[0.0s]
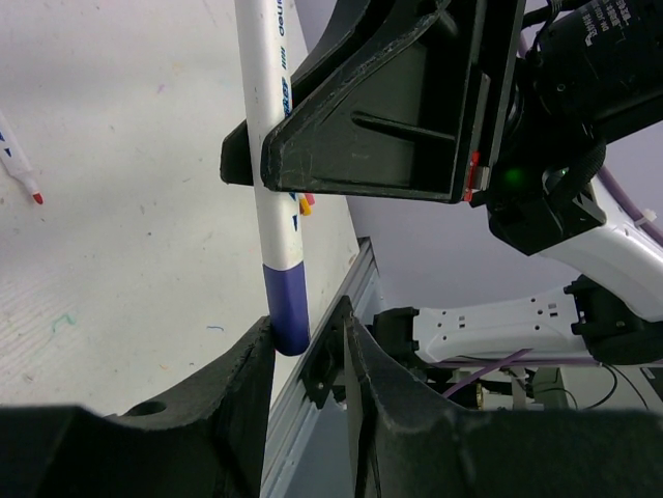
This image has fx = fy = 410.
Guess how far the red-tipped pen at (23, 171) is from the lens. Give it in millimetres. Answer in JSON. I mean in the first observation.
{"estimate_mm": 239}

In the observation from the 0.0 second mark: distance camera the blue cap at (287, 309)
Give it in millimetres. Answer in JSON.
{"estimate_mm": 126}

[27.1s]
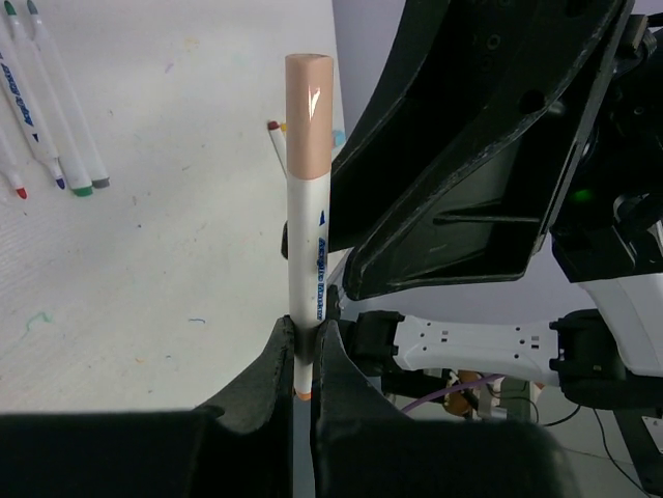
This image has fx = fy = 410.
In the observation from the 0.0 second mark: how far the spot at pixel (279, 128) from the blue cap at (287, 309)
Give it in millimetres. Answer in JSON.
{"estimate_mm": 55}

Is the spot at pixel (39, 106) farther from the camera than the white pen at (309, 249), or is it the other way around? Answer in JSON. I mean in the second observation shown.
{"estimate": "spot at pixel (39, 106)"}

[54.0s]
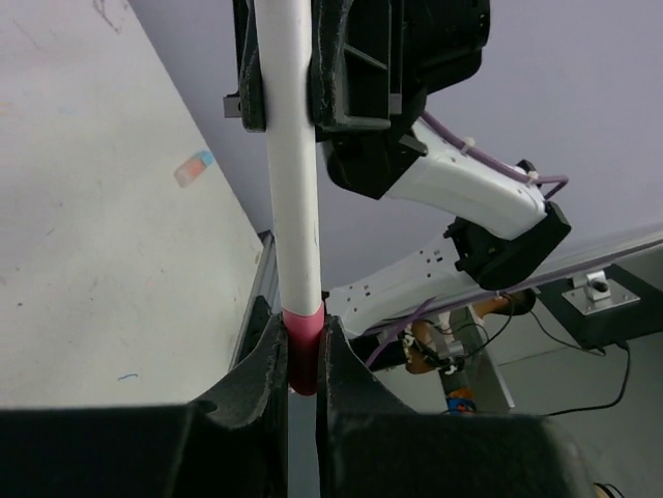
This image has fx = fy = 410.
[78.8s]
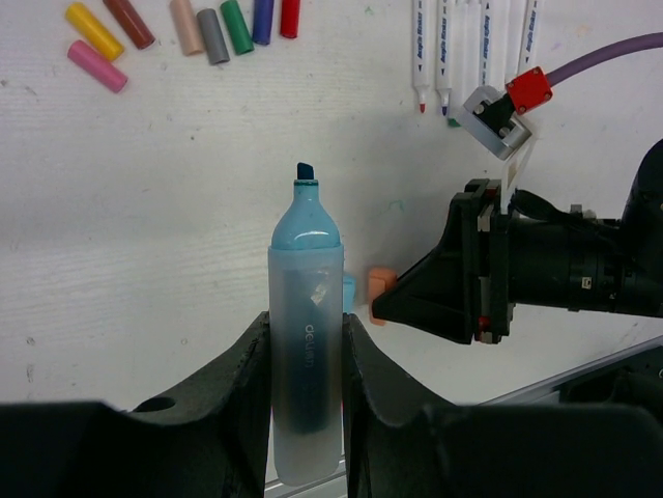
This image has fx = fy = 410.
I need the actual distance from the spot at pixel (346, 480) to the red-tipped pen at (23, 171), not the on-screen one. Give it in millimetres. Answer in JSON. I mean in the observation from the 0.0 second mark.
{"estimate_mm": 604}

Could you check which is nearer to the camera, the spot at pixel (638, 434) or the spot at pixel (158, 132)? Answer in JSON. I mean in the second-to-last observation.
{"estimate": "spot at pixel (158, 132)"}

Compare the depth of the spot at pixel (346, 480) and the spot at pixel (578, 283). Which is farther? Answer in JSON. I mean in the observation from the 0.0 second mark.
{"estimate": "spot at pixel (346, 480)"}

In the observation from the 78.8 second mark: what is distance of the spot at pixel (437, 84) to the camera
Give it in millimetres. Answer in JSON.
{"estimate_mm": 326}

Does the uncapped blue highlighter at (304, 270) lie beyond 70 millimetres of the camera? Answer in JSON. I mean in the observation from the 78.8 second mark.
{"estimate": true}

